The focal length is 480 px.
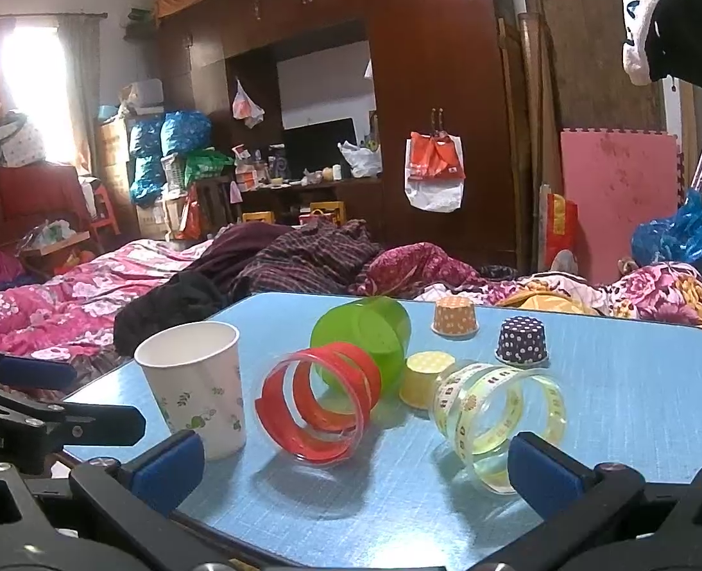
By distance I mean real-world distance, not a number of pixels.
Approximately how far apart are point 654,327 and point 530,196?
217.4cm

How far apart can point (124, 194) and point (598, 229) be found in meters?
3.134

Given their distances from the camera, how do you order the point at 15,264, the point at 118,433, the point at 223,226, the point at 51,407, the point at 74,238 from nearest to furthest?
the point at 51,407 → the point at 118,433 → the point at 15,264 → the point at 74,238 → the point at 223,226

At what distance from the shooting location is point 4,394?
0.144 metres

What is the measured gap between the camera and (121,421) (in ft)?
0.572

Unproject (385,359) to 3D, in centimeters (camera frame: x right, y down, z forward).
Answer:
(2.3, 4.9, 31.8)

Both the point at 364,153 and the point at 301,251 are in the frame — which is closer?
the point at 301,251

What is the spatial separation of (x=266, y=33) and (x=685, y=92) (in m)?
2.515

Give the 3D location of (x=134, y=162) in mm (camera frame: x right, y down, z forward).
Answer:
(-1533, -894, 3087)

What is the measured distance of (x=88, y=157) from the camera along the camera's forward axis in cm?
316.0

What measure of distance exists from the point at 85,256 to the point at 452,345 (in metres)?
2.773

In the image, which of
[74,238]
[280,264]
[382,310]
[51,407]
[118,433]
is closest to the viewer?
[51,407]

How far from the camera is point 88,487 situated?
2.77 inches

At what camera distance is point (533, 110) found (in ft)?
7.631

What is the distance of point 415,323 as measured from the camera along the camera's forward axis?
1.511 feet

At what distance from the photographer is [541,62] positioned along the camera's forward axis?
228.5 cm

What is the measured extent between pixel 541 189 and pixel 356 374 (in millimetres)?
2373

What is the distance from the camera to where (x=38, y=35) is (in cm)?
267.5

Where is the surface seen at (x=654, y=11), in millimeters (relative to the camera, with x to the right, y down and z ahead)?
(725, -683, 845)

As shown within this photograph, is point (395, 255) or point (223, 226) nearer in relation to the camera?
point (395, 255)

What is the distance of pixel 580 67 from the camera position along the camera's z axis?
228.1cm

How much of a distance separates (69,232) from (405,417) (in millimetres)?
2960
